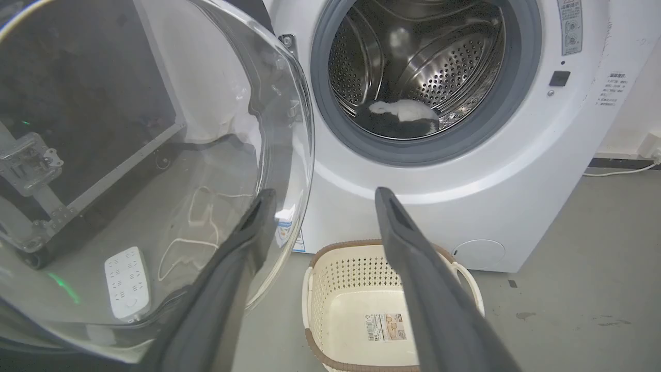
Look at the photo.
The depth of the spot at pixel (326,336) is 53 centimeters.
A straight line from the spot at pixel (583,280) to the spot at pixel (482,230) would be 35 centimeters long.
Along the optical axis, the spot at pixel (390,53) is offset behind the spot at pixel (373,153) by 22 centimeters.
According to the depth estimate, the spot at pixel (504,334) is 52 centimeters from the camera.
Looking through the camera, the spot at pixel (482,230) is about 53 centimeters away.
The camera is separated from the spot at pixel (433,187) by 51 centimeters.
